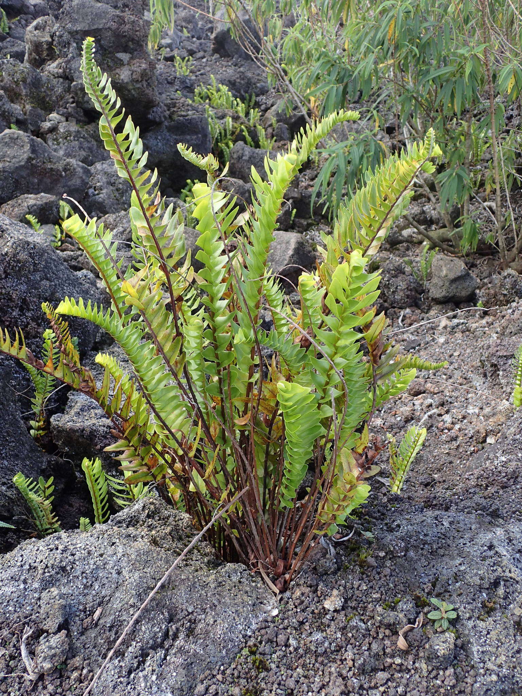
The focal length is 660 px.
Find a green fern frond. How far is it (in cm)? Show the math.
Pixel: (379, 202)
Endpoints: (329, 262), (433, 133)
Size in pixels = √((433 - 329)² + (262 - 133)²) = 166 px
Actual size ≈ 18.9 cm
Distance from the camera = focal length · actual size / size in pixels = 660 · 18.9 / 166 = 75.1 cm
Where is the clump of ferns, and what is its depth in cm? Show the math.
Pixel: (229, 124)
Endpoints: (201, 84), (262, 149)
Size in pixels = √((262 - 201)² + (149 - 84)²) = 89 px
Actual size ≈ 34.4 cm
Distance from the camera = focal length · actual size / size in pixels = 660 · 34.4 / 89 = 255.1 cm
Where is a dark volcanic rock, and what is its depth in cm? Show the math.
Pixel: (170, 152)
Endpoints: (162, 184), (195, 114)
Size in pixels = √((195 - 162)² + (184 - 114)²) = 77 px
Actual size ≈ 25.5 cm
Distance from the camera = focal length · actual size / size in pixels = 660 · 25.5 / 77 = 218.6 cm
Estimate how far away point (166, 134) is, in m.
2.167
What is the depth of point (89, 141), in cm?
202.6
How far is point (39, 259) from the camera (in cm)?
108.8
